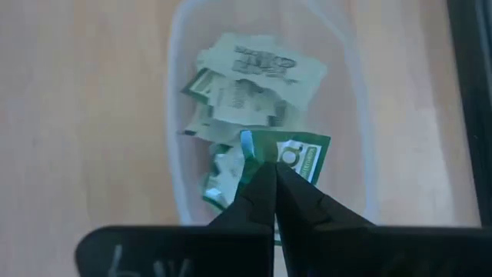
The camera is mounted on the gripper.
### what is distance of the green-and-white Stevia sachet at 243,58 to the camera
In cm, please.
Roughly 13.4 cm from the viewpoint.

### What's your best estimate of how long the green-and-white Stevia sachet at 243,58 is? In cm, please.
My estimate is 6.1 cm.

